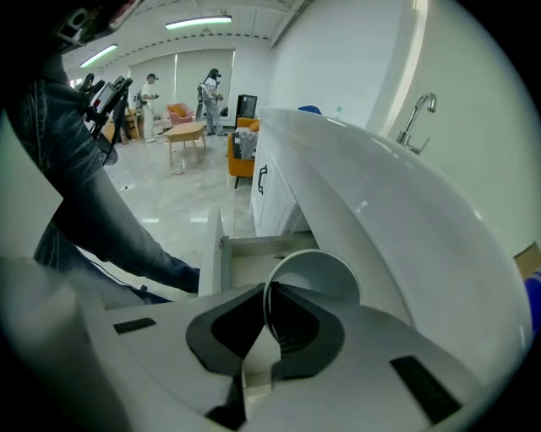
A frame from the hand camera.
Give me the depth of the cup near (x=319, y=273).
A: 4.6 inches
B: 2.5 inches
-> A
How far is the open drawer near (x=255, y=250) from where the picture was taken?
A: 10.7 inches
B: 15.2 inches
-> A
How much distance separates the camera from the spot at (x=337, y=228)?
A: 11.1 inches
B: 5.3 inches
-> B
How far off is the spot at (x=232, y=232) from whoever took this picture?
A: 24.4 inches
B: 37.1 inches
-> B
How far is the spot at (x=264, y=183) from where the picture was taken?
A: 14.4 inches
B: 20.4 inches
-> B
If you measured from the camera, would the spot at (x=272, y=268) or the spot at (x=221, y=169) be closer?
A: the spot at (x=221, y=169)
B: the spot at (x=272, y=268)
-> B
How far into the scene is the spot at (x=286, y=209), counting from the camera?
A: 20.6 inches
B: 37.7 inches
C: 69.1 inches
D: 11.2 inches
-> D
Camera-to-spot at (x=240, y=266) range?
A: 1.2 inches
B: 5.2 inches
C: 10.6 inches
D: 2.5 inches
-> C
